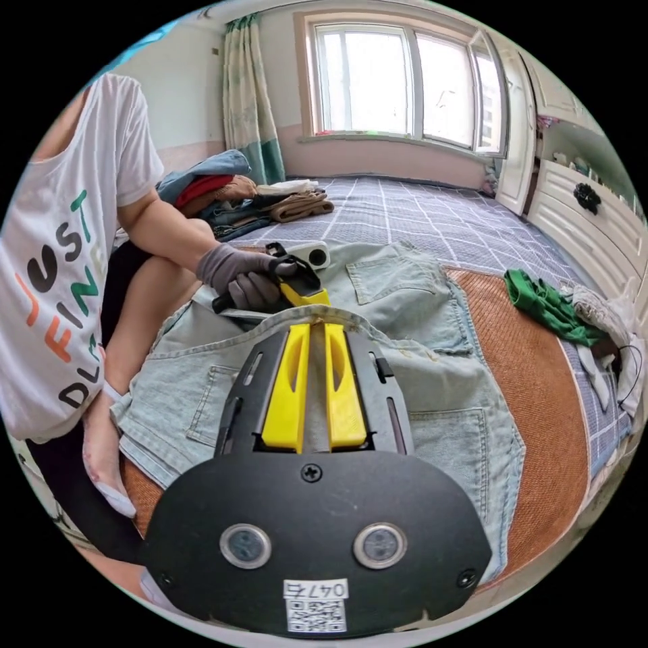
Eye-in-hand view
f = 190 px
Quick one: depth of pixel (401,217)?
The depth is 76.5 cm.
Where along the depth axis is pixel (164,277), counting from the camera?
Close to 33.4 cm.
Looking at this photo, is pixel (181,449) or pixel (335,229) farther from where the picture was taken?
The farther one is pixel (335,229).
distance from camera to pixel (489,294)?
It's about 39.0 cm away.
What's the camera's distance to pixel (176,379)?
Depth: 26.6 cm.
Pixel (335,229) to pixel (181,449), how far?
The distance is about 75.5 cm.
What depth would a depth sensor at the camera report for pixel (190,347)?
It's about 31.6 cm away.
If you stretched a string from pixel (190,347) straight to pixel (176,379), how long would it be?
roughly 7.2 cm
